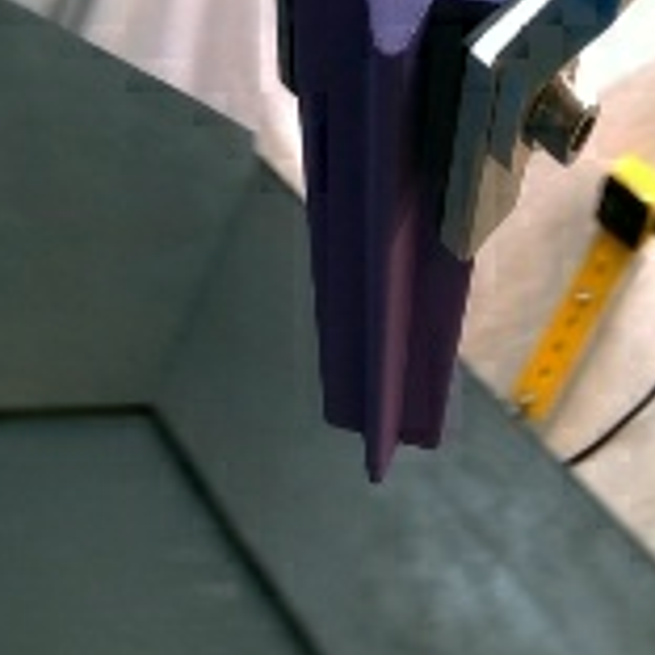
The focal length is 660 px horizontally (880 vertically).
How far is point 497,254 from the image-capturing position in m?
0.61

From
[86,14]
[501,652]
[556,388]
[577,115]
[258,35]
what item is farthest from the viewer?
[86,14]

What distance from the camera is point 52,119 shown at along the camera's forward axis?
1.492 feet

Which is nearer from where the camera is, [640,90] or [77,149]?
[77,149]

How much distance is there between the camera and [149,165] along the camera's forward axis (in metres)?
0.53

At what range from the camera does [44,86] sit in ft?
1.48

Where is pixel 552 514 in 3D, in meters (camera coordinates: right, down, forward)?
(0.160, 0.099, 0.469)

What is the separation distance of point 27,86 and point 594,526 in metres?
0.45

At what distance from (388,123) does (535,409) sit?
477mm

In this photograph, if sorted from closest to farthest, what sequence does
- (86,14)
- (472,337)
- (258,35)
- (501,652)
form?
(501,652), (472,337), (258,35), (86,14)

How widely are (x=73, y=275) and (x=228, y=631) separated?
210mm

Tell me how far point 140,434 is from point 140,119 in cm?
18.5

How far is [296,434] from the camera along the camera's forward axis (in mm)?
500

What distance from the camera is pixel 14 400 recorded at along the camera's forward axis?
0.42 meters

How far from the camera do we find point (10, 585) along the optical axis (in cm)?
34.2

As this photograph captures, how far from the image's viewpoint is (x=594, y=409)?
1.857 feet

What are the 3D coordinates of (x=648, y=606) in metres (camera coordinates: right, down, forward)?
(0.214, 0.139, 0.438)

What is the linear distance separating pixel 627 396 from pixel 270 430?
30.2cm

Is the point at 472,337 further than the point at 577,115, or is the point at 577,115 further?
the point at 472,337

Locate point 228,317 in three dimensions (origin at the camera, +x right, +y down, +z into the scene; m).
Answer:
(-0.082, -0.007, 0.552)

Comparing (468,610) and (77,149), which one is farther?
(77,149)

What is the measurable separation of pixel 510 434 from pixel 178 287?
0.916ft

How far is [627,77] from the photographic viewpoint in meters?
0.56
